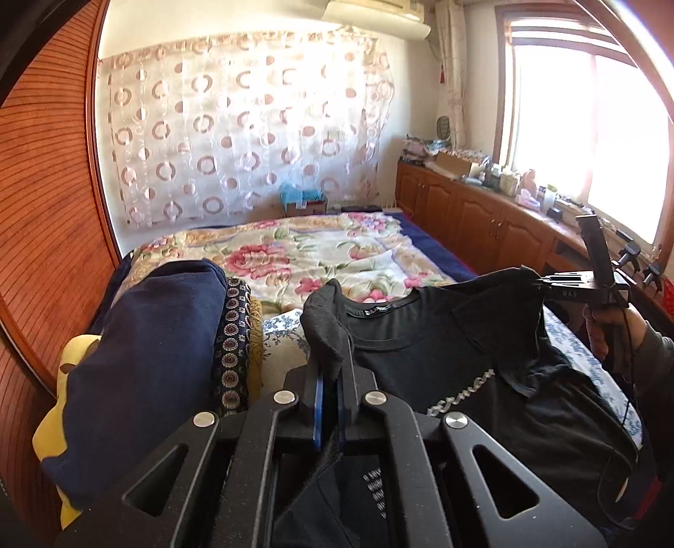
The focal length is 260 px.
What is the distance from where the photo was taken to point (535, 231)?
1.060 metres

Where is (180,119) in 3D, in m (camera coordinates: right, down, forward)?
(-1.037, -1.127, 1.311)

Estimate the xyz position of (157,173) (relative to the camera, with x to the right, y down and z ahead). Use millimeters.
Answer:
(-1244, -793, 1442)

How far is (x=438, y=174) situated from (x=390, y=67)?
102.0 cm

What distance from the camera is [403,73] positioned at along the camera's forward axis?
159.9 cm

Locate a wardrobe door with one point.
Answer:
(46, 219)

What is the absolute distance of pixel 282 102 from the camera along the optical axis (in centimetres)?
150.4

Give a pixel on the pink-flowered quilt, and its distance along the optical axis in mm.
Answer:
(337,252), 1087 mm

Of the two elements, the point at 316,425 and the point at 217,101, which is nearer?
the point at 316,425

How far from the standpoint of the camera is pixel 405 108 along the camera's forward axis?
1782 millimetres

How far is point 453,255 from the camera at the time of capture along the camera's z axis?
1116 millimetres

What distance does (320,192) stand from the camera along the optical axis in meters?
1.905

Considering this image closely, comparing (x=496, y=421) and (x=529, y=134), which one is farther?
(x=529, y=134)

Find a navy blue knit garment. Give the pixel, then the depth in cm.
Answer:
(147, 358), 15.2 cm

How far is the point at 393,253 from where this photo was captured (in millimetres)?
1105

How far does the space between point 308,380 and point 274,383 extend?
20.1 cm

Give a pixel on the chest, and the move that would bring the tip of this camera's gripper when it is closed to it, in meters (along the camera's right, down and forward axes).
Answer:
(442,350), offset (0.139, 0.048, 0.168)

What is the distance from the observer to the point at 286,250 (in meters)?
1.086

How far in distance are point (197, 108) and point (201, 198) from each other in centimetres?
67.7

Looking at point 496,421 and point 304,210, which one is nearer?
point 496,421

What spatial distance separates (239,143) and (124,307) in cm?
175.5
